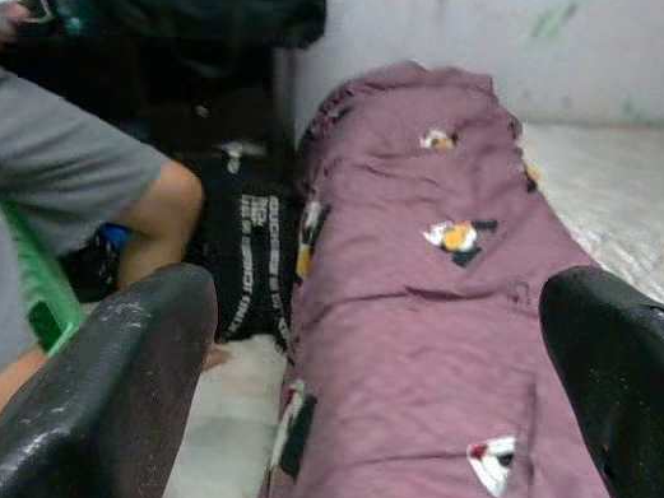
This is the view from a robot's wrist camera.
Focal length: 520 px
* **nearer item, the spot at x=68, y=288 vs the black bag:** the spot at x=68, y=288
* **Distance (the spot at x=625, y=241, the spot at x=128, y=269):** 89.0 cm
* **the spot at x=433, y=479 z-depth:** 45.3 cm
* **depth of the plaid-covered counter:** no plaid-covered counter in this image
